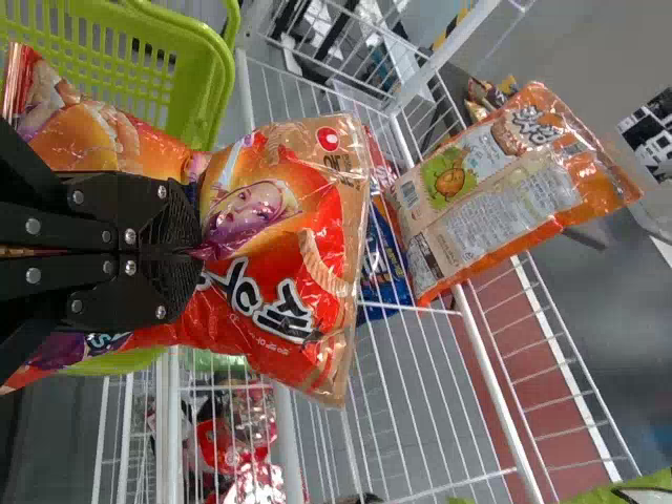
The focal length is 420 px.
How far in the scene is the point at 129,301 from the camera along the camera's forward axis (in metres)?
0.132

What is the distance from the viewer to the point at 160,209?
146 millimetres

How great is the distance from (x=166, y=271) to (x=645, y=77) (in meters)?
2.360

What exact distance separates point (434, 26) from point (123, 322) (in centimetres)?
268.6

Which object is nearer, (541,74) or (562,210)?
(562,210)

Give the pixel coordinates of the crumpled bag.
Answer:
(279, 315)

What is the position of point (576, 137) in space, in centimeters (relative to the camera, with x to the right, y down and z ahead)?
(20.6, -9.8, 35.8)

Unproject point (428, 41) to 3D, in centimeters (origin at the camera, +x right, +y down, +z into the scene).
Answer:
(51.0, -120.8, 238.0)

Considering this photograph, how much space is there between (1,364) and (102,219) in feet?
0.143

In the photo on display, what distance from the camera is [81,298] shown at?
0.113 m

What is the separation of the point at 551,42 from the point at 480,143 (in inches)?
66.73

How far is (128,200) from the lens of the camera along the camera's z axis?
0.128 meters

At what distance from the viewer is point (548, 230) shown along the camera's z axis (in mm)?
365

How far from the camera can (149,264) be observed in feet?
0.473

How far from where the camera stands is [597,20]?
1632mm

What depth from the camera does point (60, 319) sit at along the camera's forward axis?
0.360 ft

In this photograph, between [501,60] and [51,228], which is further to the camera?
[501,60]

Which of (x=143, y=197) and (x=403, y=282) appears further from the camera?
(x=403, y=282)
